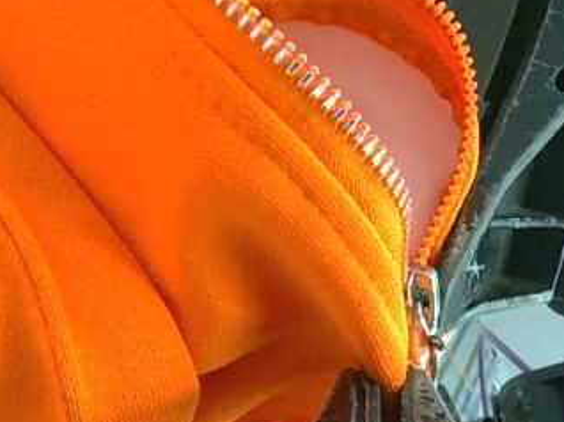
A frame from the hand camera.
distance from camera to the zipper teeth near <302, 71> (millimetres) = 115
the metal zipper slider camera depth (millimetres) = 141
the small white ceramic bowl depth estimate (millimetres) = Small white ceramic bowl not found.
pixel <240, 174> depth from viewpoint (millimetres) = 118
